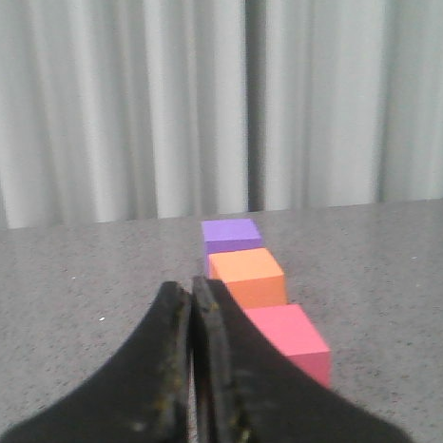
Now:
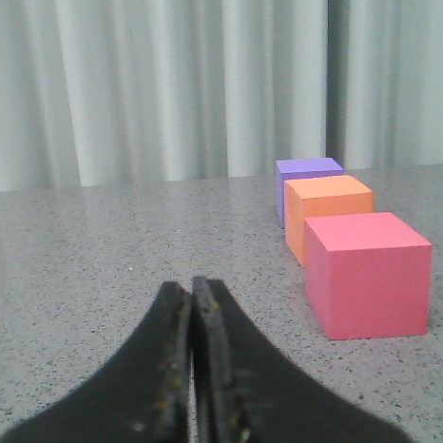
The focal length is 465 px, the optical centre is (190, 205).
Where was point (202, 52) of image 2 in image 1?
[130, 99]
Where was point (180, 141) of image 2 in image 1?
[110, 184]
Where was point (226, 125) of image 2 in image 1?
[155, 168]
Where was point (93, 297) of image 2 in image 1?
[27, 386]
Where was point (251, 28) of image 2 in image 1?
[178, 80]
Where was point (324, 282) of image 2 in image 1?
hidden
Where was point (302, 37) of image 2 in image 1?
[226, 90]
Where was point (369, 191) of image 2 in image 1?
[281, 272]
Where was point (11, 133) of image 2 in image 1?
out of view
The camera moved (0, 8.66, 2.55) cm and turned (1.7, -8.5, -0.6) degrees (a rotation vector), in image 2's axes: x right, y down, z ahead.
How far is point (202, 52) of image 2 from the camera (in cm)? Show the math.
Match in image 1: (130, 99)
Lens distortion: small
Corrected for the turn = (130, 99) rotated by (-1.7, 8.5, 0.6) degrees = (200, 114)
Parallax in y = 114 - 52 = 62 px
Pixels from centre = 114 - 205 = -91 px
Depth = (focal length · move down - pixels from centre · move ahead) / parallax = (465 · 8.66 - (-91) · 2.55) / 62 = (4026.9 - (-232.05)) / 62 = 4258.95 / 62 = 68.7 cm
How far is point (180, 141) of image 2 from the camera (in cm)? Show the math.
Match in image 1: (110, 184)
Lens distortion: small
Corrected for the turn = (110, 184) rotated by (-1.7, 8.5, 0.6) degrees = (180, 198)
Parallax in y = 198 - 141 = 57 px
Pixels from centre = 198 - 205 = -7 px
Depth = (focal length · move down - pixels from centre · move ahead) / parallax = (465 · 8.66 - (-7) · 2.55) / 57 = (4026.9 - (-17.85)) / 57 = 4044.75 / 57 = 71.0 cm
